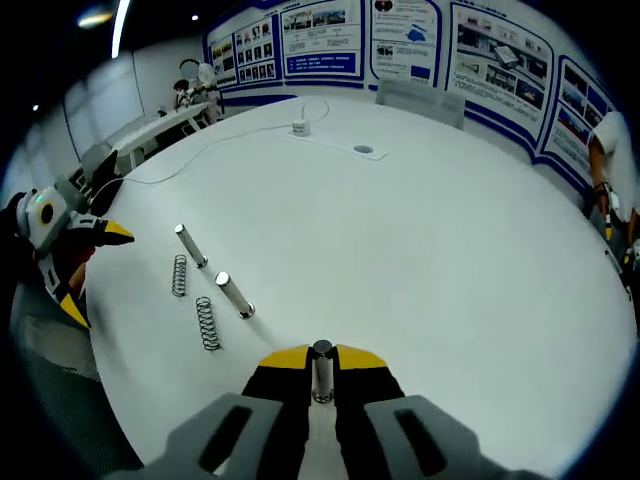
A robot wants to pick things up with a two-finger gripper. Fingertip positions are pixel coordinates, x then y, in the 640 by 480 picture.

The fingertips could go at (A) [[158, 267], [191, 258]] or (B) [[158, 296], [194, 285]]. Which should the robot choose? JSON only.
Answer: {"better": "B", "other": "blocked"}

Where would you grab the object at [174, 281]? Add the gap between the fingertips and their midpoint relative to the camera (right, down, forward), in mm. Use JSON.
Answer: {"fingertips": [[160, 292], [193, 283]], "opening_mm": 49, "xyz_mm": [-167, 47, 193]}

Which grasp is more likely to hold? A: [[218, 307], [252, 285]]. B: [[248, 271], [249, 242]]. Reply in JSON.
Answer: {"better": "A", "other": "misses"}

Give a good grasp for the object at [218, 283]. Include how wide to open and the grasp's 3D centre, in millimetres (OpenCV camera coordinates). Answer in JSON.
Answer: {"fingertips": [[220, 309], [251, 286]], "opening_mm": 34, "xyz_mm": [-73, 43, 162]}

